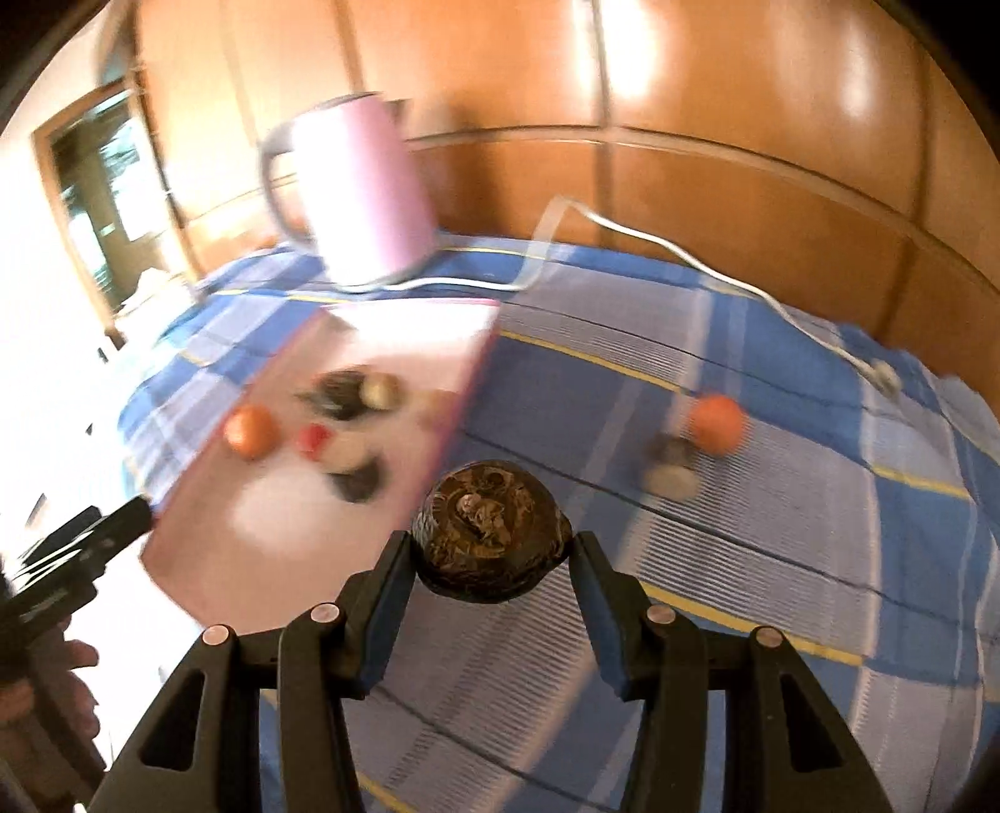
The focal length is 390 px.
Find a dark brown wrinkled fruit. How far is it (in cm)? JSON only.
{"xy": [491, 529], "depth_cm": 9.9}
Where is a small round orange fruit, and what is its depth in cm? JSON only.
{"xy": [717, 421], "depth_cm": 19.6}
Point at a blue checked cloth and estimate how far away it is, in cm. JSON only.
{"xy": [585, 357], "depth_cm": 28.3}
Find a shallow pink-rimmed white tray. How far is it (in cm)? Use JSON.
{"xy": [255, 543], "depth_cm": 19.9}
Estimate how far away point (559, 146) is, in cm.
35.1
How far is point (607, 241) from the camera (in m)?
0.411
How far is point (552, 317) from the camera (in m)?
0.322
